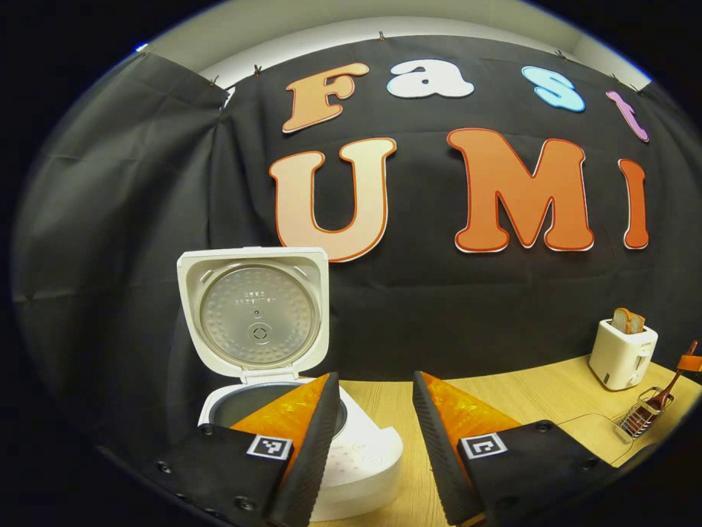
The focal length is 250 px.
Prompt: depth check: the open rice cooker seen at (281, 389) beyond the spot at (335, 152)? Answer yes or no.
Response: No.

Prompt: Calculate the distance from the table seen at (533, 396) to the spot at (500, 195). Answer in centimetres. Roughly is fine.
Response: Approximately 52 cm.

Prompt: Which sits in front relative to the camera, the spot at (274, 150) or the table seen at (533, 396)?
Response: The table seen at (533, 396).

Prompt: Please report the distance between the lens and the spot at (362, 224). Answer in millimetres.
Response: Approximately 506 mm.

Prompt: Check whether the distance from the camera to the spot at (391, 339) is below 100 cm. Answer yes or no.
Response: Yes.

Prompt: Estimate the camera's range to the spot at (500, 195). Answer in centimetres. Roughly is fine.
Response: Approximately 40 cm.

